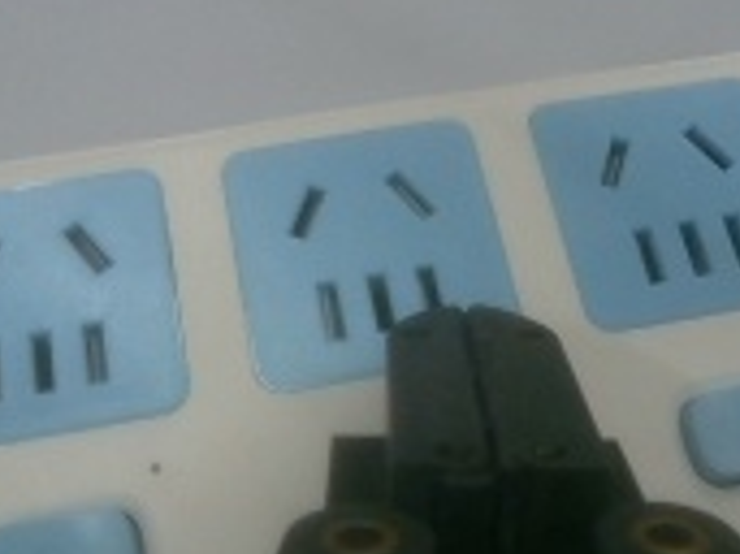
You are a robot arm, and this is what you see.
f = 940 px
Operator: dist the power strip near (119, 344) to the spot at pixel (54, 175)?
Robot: 1 in.
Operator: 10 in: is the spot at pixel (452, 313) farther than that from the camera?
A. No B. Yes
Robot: A. No
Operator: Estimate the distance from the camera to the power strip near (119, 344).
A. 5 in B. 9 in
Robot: A. 5 in
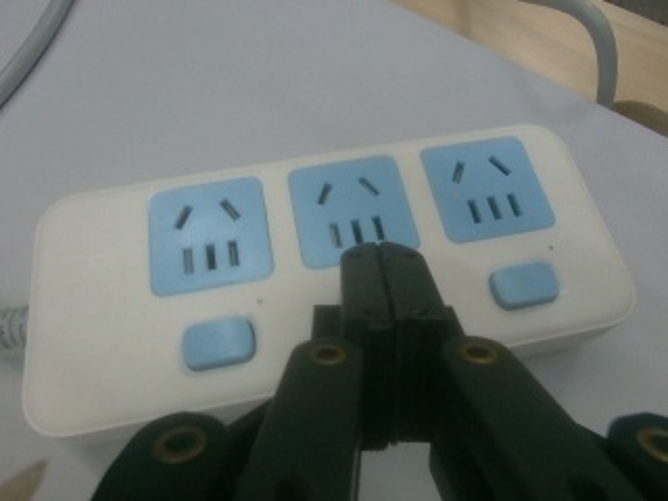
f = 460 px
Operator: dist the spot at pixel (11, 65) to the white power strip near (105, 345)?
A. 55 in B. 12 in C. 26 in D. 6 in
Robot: D. 6 in
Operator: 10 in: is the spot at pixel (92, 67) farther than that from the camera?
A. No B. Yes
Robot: A. No
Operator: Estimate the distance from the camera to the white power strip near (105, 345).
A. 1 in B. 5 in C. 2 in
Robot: B. 5 in
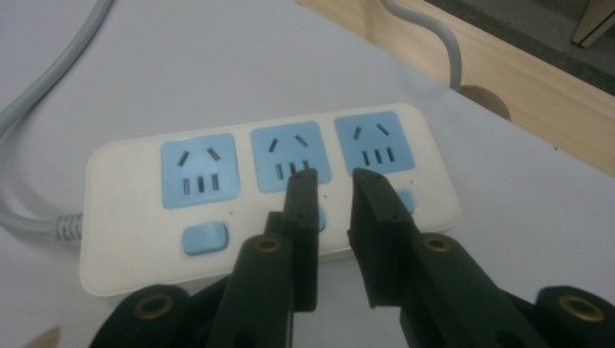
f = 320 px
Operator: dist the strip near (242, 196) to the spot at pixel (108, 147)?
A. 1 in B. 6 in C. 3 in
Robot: C. 3 in
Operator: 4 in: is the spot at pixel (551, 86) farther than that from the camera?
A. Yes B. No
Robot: A. Yes
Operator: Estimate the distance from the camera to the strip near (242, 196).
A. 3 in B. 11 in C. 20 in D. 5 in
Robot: D. 5 in
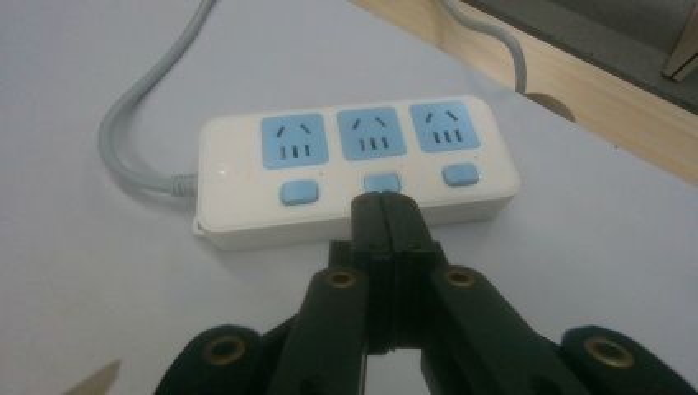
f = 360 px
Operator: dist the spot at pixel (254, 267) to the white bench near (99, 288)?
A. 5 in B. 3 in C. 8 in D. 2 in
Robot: B. 3 in
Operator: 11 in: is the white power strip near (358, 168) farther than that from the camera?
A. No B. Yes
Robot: A. No
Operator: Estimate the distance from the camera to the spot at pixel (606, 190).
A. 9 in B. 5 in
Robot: A. 9 in
